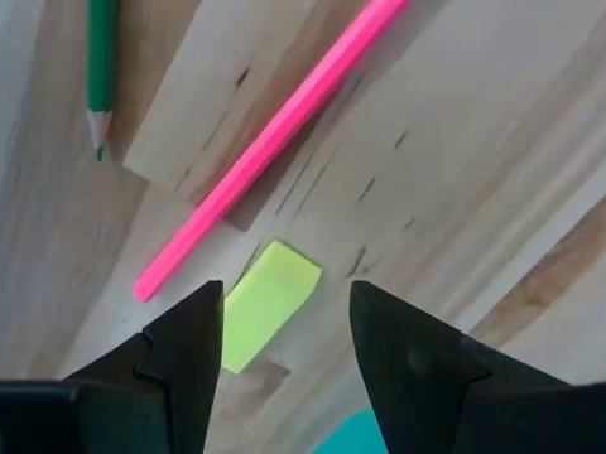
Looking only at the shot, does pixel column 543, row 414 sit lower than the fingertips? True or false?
True.
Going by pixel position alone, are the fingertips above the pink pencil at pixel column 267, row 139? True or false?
False.
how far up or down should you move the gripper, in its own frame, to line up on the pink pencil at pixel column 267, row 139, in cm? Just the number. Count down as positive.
-4.0
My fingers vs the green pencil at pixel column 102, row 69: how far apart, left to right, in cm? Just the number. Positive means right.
-5.2
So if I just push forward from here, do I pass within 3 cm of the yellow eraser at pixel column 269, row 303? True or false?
True.
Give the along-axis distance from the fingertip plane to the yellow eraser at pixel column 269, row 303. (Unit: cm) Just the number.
2.8
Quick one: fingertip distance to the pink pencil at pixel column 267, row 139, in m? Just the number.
0.047
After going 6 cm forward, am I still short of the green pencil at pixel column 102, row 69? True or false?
False.
